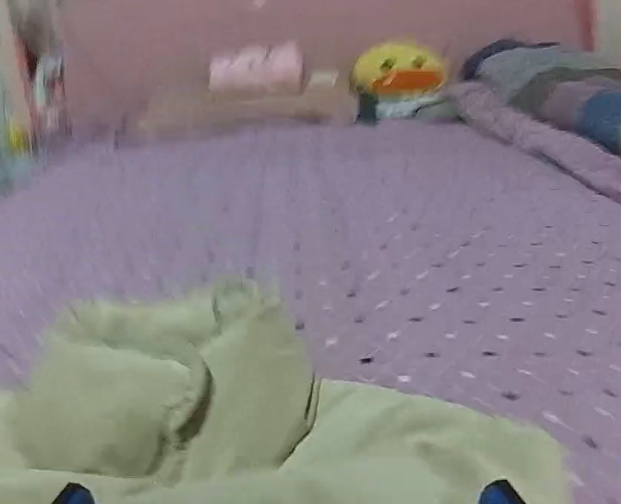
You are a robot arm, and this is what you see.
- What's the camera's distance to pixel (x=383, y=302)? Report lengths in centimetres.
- It's roughly 43.8 cm from the lens.
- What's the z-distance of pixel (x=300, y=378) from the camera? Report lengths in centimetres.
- 28.5 cm.
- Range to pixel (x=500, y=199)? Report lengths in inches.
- It's 27.5 in away.
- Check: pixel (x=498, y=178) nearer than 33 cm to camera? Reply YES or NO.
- NO
